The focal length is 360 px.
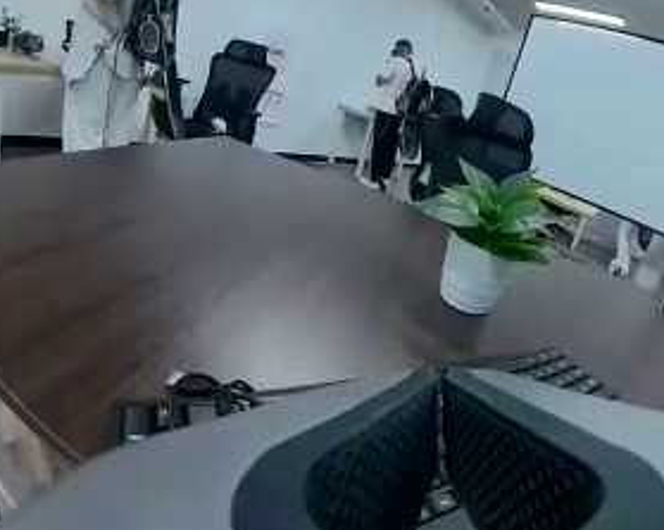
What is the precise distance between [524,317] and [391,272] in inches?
8.18

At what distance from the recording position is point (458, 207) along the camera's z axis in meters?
0.408

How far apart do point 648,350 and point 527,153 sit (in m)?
1.082

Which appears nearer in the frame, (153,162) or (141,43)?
(153,162)

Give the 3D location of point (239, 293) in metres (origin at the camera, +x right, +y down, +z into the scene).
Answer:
(-0.098, 0.031, 0.396)

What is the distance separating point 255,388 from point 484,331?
11.16 inches

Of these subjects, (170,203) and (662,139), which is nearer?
(170,203)

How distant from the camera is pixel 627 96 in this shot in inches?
46.04

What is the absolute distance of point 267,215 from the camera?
0.596m

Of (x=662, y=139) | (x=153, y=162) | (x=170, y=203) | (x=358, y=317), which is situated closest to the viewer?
(x=358, y=317)

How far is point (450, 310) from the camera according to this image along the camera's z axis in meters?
0.460

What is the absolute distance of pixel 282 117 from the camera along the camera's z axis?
352.7cm

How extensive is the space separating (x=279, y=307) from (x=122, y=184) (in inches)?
13.67

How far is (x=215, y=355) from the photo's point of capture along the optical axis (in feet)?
1.025

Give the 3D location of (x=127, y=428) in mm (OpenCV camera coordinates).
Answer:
(-122, 97, 207)

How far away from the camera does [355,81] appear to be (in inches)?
150.40

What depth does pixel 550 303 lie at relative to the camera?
532 millimetres

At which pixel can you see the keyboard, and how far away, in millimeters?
(553,369), 344 millimeters
